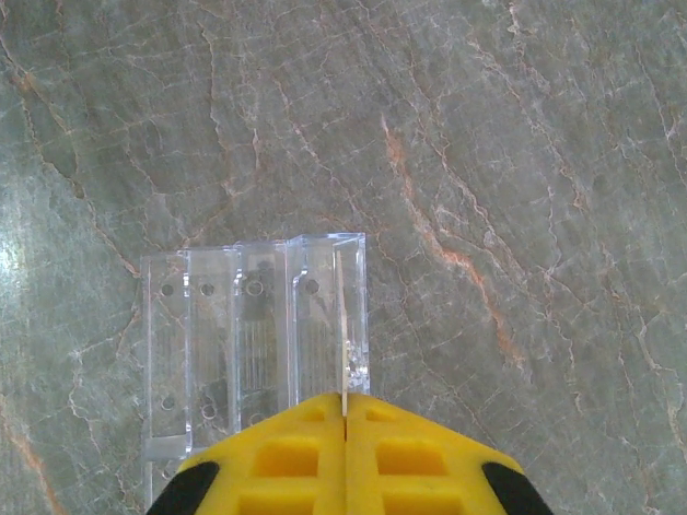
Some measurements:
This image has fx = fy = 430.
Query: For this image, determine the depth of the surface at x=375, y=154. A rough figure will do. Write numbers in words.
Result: two hundred sixty-three millimetres
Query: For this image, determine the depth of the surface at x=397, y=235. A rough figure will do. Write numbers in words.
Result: two hundred sixty-two millimetres
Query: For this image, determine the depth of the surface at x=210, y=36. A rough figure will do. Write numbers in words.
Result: two hundred fifty millimetres
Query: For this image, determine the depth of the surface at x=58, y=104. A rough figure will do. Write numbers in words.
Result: two hundred thirty-four millimetres
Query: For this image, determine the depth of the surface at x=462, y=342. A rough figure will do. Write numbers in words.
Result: two hundred sixty-six millimetres
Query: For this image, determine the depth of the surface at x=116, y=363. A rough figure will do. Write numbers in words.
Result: two hundred thirty-two millimetres
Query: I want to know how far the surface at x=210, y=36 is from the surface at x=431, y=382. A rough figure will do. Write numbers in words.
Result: two hundred forty-five millimetres
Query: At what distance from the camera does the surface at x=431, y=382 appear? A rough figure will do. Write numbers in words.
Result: two hundred sixty-one millimetres
